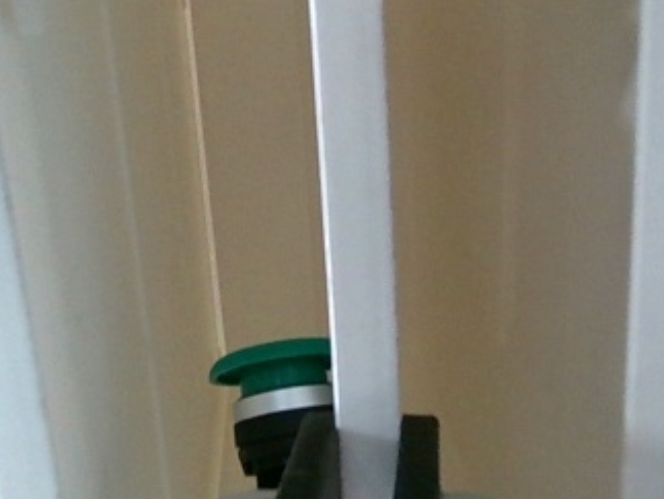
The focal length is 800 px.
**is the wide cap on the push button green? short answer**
yes, it's green

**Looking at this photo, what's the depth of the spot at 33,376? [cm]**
15.8 centimeters

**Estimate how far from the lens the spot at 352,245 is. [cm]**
14.2 centimeters

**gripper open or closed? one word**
closed

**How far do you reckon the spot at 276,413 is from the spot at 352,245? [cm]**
7.9 centimeters

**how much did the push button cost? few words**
can't tell from the photo

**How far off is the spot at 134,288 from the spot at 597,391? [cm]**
13.8 centimeters

